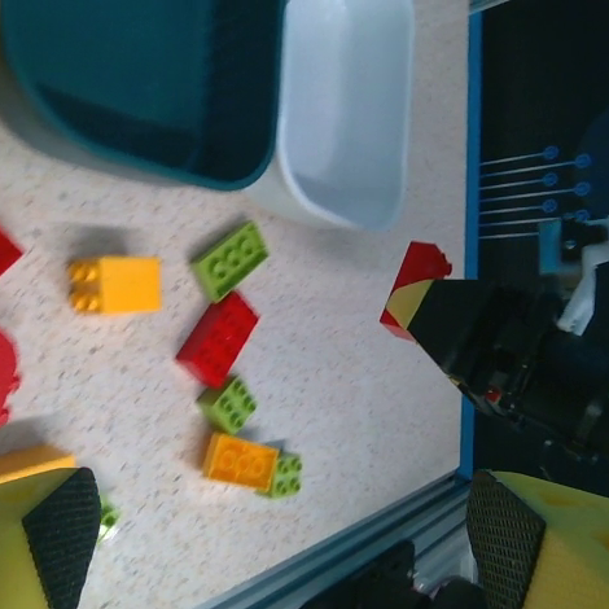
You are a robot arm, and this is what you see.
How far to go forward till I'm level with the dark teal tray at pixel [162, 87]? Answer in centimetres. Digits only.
29.0
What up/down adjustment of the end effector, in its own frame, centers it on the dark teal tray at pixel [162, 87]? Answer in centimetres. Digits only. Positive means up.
5.4
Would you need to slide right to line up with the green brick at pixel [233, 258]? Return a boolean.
false
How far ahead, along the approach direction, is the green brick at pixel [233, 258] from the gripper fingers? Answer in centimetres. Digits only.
28.0
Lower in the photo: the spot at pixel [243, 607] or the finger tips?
the spot at pixel [243, 607]
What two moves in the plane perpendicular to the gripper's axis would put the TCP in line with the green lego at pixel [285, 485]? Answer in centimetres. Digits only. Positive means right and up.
0.2, -22.9
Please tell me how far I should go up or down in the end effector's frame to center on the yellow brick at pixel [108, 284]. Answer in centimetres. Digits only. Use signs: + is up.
-3.8
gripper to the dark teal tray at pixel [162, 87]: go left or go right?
left
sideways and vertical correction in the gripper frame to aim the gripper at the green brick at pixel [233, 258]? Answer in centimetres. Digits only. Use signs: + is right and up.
-3.7, -6.2
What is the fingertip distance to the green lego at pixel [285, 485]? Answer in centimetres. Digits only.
31.9
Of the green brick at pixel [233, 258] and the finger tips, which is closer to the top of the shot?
the green brick at pixel [233, 258]
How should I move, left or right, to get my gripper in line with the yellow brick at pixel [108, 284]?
left
